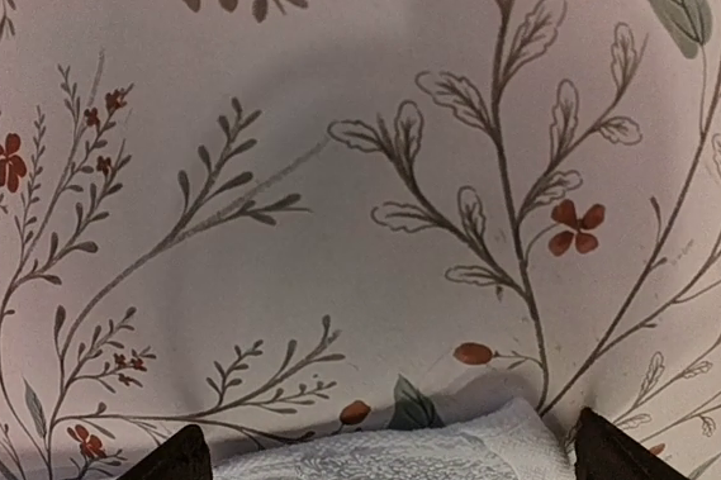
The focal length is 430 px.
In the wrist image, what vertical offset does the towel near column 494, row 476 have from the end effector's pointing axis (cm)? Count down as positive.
0.9
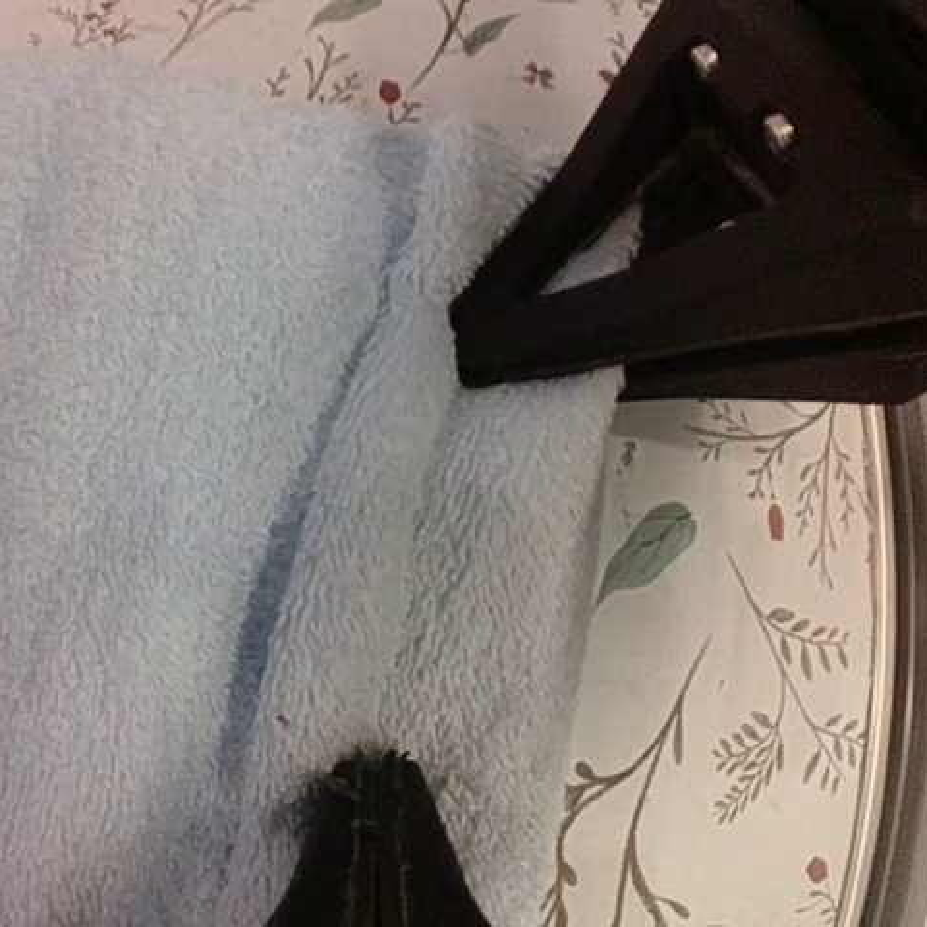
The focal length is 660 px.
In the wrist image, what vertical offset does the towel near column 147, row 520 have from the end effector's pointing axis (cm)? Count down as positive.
-3.6
